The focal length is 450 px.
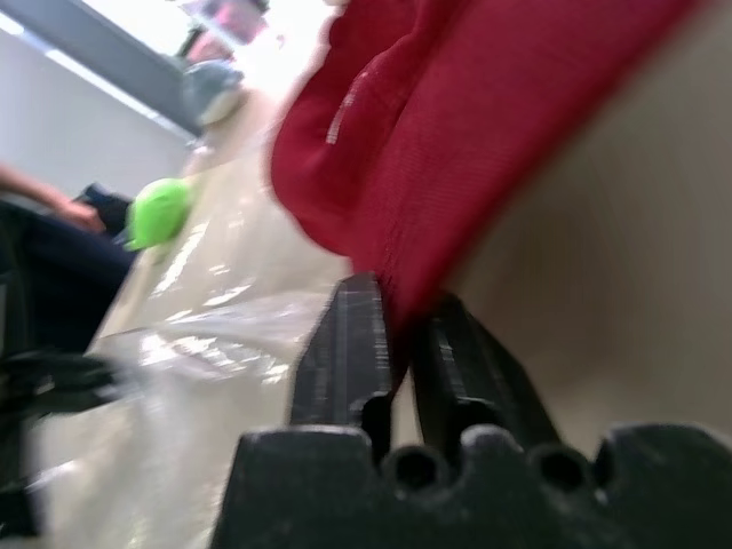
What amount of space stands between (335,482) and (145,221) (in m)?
0.54

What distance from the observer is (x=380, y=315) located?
76 millimetres

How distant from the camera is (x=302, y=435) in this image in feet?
0.20

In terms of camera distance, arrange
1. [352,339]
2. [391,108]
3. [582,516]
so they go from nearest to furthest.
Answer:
[582,516], [352,339], [391,108]

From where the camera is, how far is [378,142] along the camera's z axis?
0.15 m

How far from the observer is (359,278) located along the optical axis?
3.51 inches

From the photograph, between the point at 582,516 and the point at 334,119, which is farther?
the point at 334,119

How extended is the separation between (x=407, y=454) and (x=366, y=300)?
28 millimetres

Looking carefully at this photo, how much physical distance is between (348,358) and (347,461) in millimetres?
16

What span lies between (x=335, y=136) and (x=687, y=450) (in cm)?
13.8

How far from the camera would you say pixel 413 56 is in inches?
5.83

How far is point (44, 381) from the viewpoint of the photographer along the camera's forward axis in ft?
0.86

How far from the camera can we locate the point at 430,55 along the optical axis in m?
0.14

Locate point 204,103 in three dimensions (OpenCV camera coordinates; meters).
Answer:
(-0.205, -0.223, 0.590)

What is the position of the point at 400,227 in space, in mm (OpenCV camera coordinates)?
(8, -9, 91)

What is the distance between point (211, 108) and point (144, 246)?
0.20 metres

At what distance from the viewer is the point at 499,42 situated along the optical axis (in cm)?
10.6

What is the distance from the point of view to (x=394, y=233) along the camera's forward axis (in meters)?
0.09

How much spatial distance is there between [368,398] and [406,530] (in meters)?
0.02

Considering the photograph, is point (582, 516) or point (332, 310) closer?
point (582, 516)

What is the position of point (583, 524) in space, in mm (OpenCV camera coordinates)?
(24, 27, 47)

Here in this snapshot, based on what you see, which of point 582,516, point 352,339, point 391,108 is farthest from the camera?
point 391,108

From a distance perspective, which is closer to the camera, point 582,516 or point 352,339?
point 582,516
